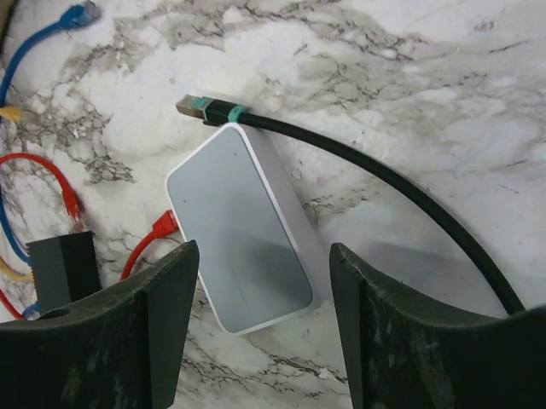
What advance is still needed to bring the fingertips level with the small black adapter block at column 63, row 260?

Approximately 6.2 cm.

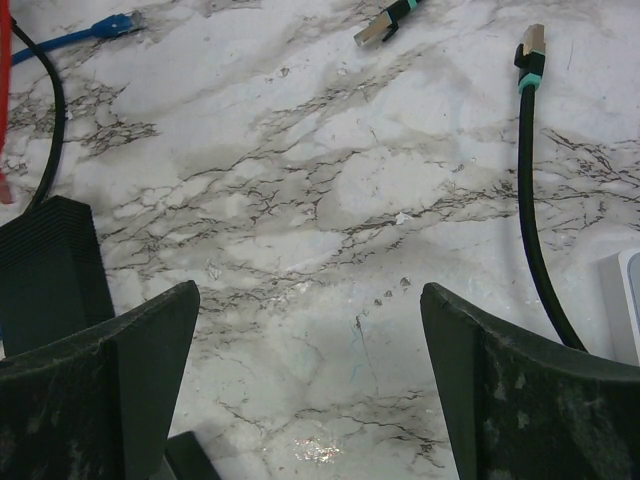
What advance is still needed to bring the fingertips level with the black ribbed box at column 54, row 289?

Approximately 5.7 cm.

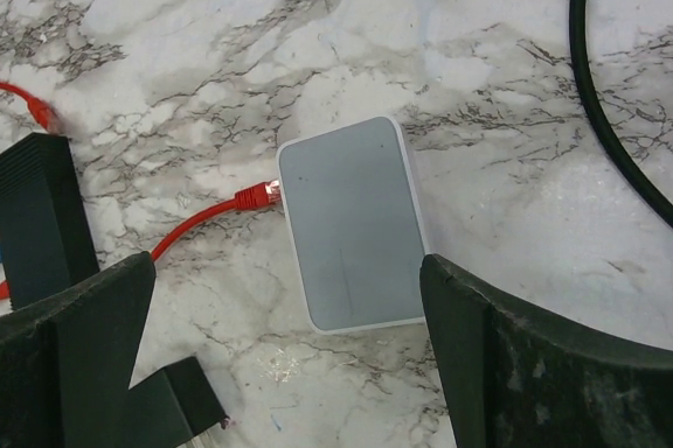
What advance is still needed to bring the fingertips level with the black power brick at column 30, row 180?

Approximately 14.2 cm.

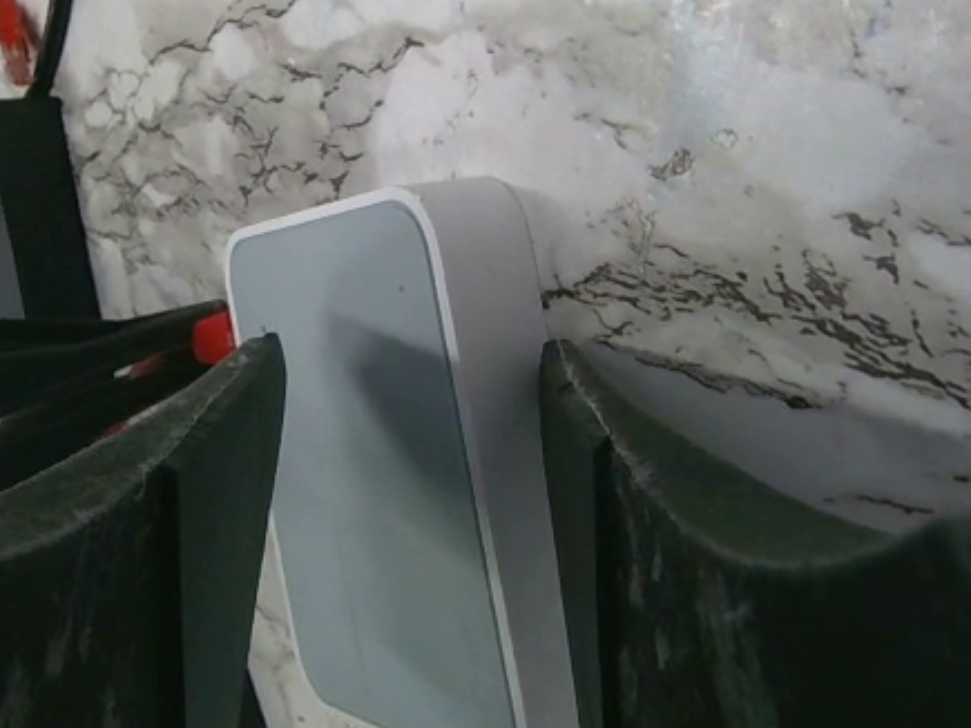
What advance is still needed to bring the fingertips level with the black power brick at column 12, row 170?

Approximately 13.9 cm.

